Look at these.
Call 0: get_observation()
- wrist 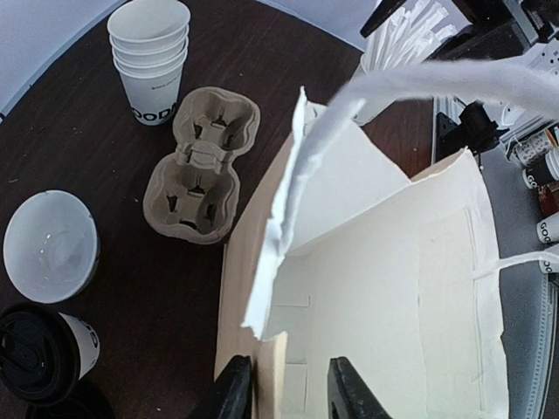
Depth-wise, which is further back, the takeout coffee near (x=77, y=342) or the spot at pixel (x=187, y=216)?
Comparing the spot at pixel (x=187, y=216) and the takeout coffee near (x=77, y=342), the more distant object is the spot at pixel (x=187, y=216).

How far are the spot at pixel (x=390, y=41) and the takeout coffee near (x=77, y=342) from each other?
Straight-line distance, the spot at pixel (x=390, y=41) to the takeout coffee near (x=77, y=342): 451 millimetres.

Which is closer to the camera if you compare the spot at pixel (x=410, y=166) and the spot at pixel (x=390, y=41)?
In this photo, of the spot at pixel (x=410, y=166) and the spot at pixel (x=390, y=41), the one closer to the camera is the spot at pixel (x=390, y=41).

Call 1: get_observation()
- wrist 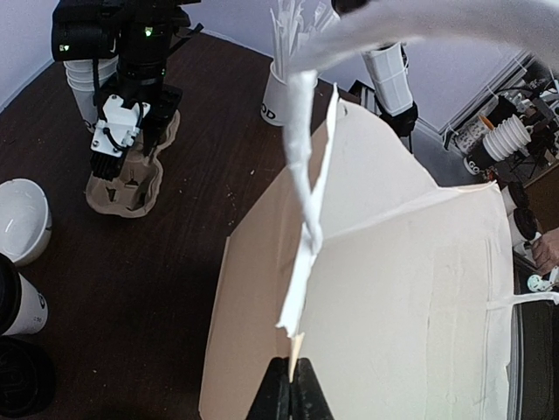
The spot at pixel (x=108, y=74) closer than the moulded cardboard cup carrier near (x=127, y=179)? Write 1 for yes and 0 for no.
1

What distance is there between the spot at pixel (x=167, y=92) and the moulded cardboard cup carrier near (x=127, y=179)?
Going straight from the spot at pixel (x=167, y=92) to the moulded cardboard cup carrier near (x=127, y=179) covers 142 millimetres.

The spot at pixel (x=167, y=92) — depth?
The range from the camera to the spot at pixel (x=167, y=92) is 328 millimetres.

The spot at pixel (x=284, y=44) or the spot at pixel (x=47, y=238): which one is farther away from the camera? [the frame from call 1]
When the spot at pixel (x=284, y=44) and the spot at pixel (x=47, y=238) are compared by camera distance, the farther is the spot at pixel (x=284, y=44).

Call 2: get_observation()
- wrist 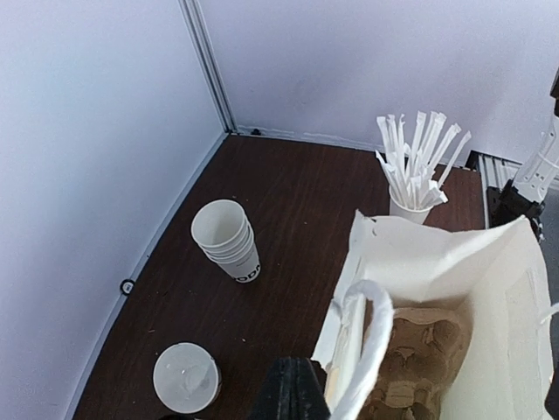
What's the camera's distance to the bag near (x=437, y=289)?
Measured from the camera, the bag near (x=437, y=289) is 218 millimetres away.

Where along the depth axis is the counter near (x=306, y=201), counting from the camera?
The distance from the camera to the counter near (x=306, y=201) is 643 millimetres.

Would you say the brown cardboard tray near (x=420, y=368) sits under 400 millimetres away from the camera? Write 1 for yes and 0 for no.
1

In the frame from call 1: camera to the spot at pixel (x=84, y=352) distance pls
In camera coordinates, the spot at pixel (x=84, y=352) has a depth of 278 millimetres.

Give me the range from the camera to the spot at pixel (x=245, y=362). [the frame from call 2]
Relative to the camera, the spot at pixel (x=245, y=362) sits at a depth of 461 millimetres.

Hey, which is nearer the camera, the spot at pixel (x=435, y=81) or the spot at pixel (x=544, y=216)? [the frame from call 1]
Of the two, the spot at pixel (x=435, y=81) and the spot at pixel (x=544, y=216), the one nearest the camera is the spot at pixel (x=435, y=81).

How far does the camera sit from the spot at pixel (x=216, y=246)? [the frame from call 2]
Measured from the camera, the spot at pixel (x=216, y=246) is 416 millimetres away.

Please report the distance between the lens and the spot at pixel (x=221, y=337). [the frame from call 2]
The camera's distance to the spot at pixel (x=221, y=337) comes out to 493 millimetres.

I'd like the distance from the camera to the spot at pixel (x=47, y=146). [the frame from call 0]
The camera is separated from the spot at pixel (x=47, y=146) by 307 millimetres.

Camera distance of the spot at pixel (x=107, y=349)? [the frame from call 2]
The estimated depth of the spot at pixel (x=107, y=349) from the camera is 498 millimetres.

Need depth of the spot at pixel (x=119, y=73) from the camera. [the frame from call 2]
The range from the camera to the spot at pixel (x=119, y=73) is 472 millimetres.

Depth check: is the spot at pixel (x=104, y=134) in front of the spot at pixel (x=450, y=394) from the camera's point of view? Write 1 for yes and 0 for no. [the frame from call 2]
0

